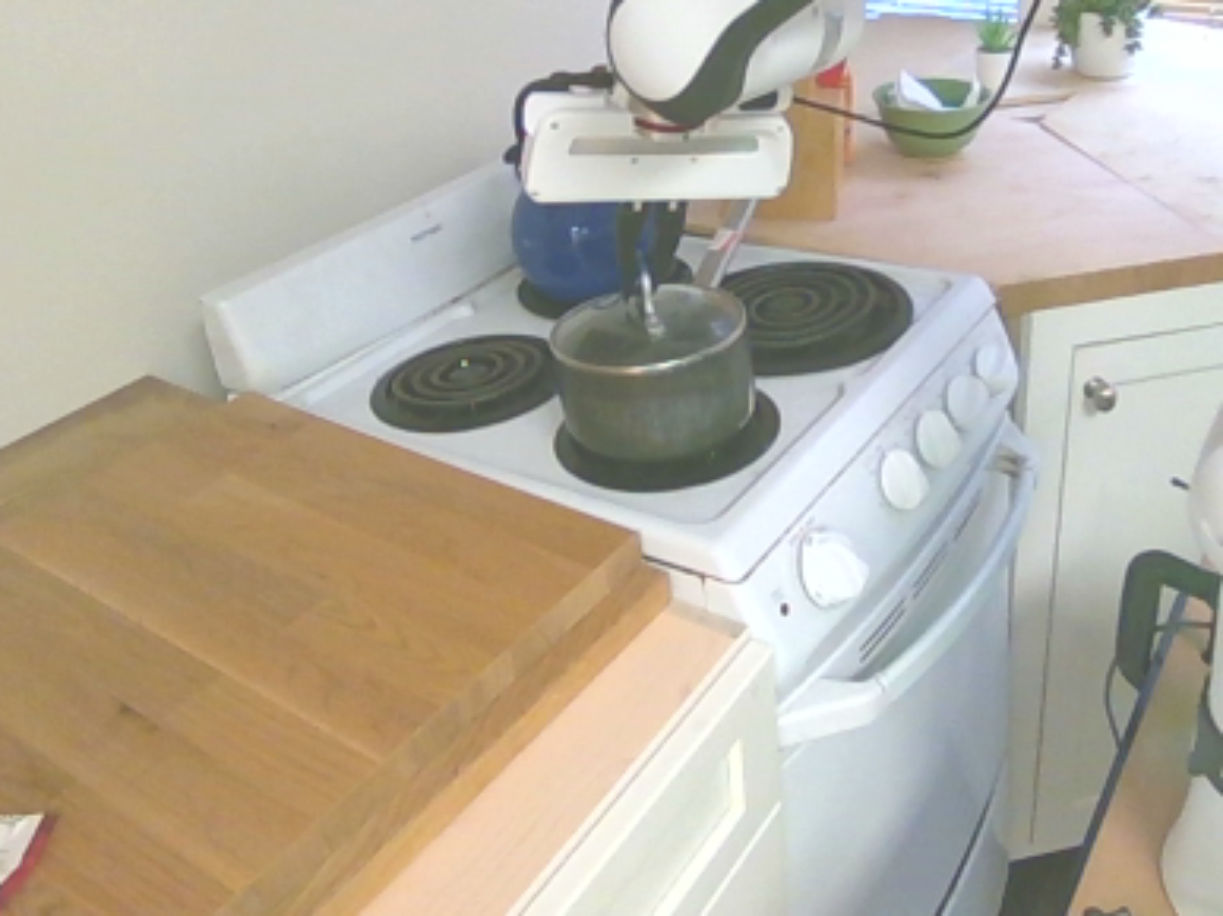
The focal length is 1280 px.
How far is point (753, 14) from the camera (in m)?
0.691
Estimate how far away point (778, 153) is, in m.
0.939
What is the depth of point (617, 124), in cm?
90.2
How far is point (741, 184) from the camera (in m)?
0.951
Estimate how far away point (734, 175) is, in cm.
94.6
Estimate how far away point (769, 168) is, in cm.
94.9
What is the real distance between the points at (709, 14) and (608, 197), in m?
0.252
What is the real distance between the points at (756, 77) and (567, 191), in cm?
22.1
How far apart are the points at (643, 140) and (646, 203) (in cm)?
5.6
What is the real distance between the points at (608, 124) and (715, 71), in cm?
19.3
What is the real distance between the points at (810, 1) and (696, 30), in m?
0.068
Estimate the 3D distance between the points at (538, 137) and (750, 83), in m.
0.202
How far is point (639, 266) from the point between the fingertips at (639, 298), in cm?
3.9
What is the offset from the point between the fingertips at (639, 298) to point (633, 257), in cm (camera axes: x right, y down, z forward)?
-0.4, -3.2, -3.6
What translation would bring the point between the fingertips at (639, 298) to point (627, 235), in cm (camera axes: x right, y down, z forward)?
-0.9, -4.9, -4.8
